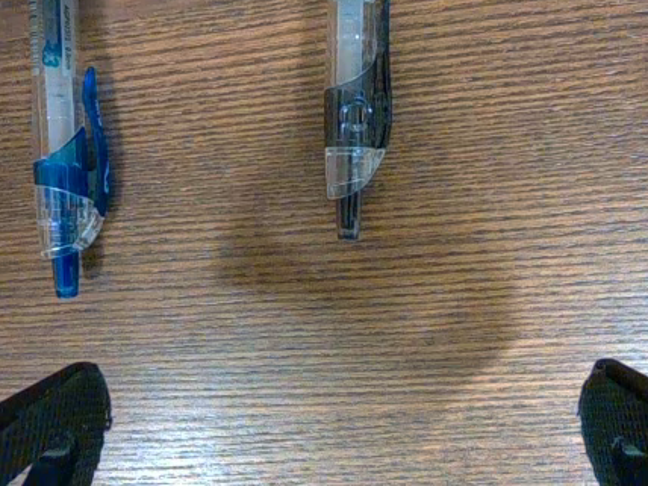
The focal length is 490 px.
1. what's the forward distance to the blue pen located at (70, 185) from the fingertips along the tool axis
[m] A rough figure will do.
0.04
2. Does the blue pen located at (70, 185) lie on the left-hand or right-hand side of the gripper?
left
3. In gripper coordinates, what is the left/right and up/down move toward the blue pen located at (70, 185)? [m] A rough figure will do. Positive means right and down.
-0.07, -0.03
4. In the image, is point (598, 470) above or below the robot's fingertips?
below
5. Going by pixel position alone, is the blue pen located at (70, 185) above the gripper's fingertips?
yes
